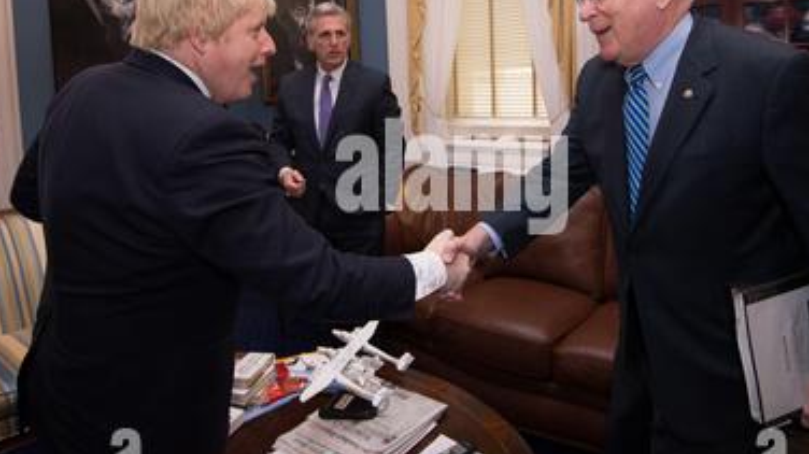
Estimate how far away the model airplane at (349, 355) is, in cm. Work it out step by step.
Edges: (299, 398), (412, 357)
Physical size ~ 35.8 cm
Apparent size = sqrt((412 - 299)**2 + (398 - 357)**2) = 120 px
Focal length ~ 710 px
Distance = focal length * physical size / apparent size = 710 * 35.8 / 120 = 211.8 cm
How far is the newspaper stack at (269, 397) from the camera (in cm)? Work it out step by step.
Edges: (229, 419), (310, 374)
Physical size ~ 28.6 cm
Apparent size = sqrt((310 - 229)**2 + (419 - 374)**2) = 93 px
Distance = focal length * physical size / apparent size = 710 * 28.6 / 93 = 218.3 cm
